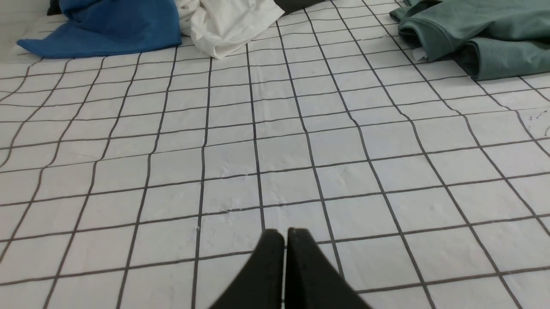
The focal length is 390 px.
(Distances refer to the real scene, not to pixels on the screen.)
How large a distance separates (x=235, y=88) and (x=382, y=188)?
0.215 metres

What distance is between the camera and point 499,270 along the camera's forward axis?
0.243 meters

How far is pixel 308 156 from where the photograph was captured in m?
0.339

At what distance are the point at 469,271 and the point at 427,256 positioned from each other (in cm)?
2.6

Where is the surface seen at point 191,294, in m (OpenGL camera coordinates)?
(-0.054, -0.086, -0.247)

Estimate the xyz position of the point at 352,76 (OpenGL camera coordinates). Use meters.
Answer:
(0.085, 0.094, -0.440)

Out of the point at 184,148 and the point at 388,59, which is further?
the point at 388,59

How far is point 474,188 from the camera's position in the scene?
11.68 inches

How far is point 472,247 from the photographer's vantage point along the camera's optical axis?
0.257 meters

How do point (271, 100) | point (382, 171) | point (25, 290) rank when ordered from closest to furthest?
point (25, 290)
point (382, 171)
point (271, 100)

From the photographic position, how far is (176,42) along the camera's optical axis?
53.7 cm

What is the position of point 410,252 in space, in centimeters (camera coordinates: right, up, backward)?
(8.8, -6.2, -25.8)

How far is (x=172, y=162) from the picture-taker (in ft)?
1.137

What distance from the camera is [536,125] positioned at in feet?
1.139

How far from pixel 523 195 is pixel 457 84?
16.2cm

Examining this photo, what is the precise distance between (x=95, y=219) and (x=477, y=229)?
0.280 m

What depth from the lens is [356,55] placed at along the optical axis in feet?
1.566

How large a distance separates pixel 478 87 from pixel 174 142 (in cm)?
31.3

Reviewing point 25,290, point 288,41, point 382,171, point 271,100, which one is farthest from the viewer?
point 288,41

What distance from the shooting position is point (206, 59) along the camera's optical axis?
1.645ft

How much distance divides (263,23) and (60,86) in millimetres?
274

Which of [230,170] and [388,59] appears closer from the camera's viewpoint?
[230,170]
